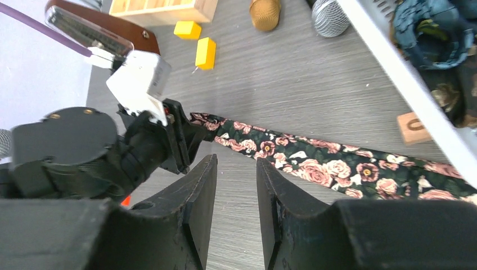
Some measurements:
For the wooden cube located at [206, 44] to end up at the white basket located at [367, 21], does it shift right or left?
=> right
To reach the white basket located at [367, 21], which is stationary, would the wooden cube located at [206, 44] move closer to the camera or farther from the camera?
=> closer
